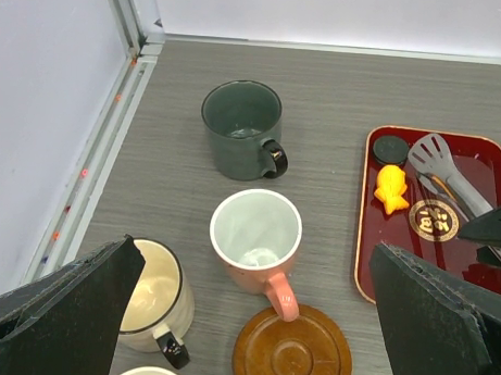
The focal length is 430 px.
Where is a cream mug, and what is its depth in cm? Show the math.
Pixel: (164, 283)
Edges: (153, 351), (169, 250)
Size in pixels = √((169 − 153)² + (351 − 250)²) = 102 px
Actual size ≈ 9.6 cm
Distance from the camera = focal length × actual size / size in pixels = 430 × 9.6 / 102 = 40.5 cm
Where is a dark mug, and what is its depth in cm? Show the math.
Pixel: (241, 111)
Edges: (238, 80), (249, 180)
Size in pixels = √((249 − 238)² + (180 − 80)²) = 101 px
Actual size ≈ 11.7 cm
Distance from the camera = focal length × actual size / size in pixels = 430 × 11.7 / 101 = 49.8 cm
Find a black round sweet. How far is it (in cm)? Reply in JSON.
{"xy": [390, 149], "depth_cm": 52.8}
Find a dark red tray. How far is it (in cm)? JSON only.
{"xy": [425, 228], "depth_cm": 48.2}
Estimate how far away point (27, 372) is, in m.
0.08
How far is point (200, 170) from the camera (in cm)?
53.8
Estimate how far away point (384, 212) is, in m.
0.50
